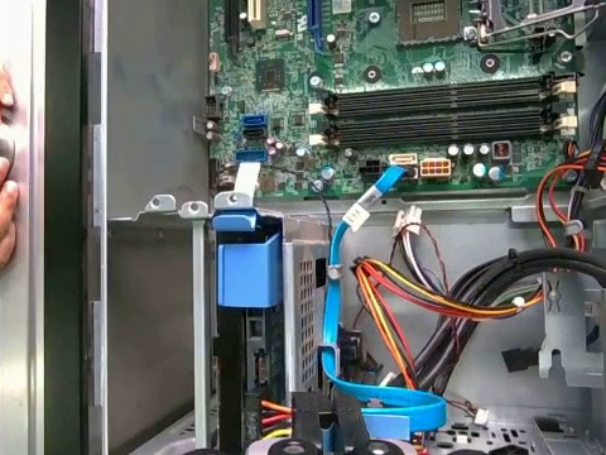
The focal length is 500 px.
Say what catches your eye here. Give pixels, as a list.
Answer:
- looping light-blue cable [378,397]

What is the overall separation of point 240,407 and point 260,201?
0.173 m

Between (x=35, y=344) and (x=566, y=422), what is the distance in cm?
40.8

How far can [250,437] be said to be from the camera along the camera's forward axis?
0.201 metres

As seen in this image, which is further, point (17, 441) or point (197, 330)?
point (17, 441)

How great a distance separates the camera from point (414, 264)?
308 mm

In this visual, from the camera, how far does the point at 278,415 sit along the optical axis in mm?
201

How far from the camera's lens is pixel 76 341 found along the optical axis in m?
0.207

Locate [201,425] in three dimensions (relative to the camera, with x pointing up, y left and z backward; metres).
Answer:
(-0.084, 0.043, -0.212)

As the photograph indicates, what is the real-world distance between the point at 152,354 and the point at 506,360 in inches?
8.72

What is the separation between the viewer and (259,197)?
13.88 inches

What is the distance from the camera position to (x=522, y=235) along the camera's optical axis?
1.051ft

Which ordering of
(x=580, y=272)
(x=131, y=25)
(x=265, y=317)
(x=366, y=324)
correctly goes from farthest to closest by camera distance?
1. (x=366, y=324)
2. (x=131, y=25)
3. (x=580, y=272)
4. (x=265, y=317)

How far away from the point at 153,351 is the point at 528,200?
9.73 inches

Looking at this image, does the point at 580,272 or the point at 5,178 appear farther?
the point at 5,178

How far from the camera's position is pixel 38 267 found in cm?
42.2

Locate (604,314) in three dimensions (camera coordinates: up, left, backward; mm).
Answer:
(-29, -102, -170)

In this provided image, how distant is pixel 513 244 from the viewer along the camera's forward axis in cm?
32.2
